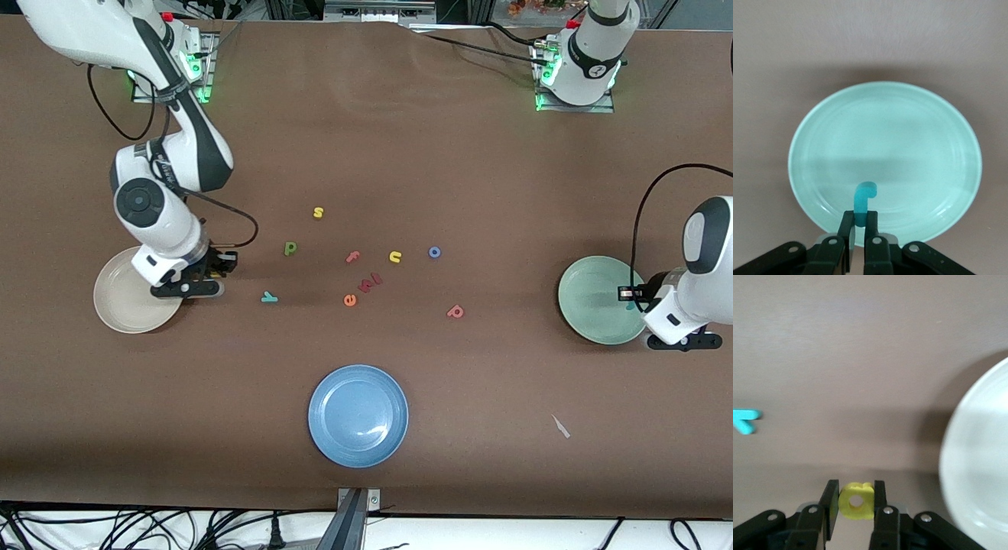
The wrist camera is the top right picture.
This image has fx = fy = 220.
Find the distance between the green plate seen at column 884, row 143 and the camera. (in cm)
Roughly 23.4 centimeters.
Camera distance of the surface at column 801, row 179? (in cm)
Approximately 23.6 centimeters.
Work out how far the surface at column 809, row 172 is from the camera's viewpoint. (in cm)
Looks like 23.9 centimeters.
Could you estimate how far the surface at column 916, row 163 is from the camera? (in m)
Looks like 0.241 meters.
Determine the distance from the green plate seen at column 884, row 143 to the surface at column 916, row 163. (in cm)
approx 4.3 centimeters
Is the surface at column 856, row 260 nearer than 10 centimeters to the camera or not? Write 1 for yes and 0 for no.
0
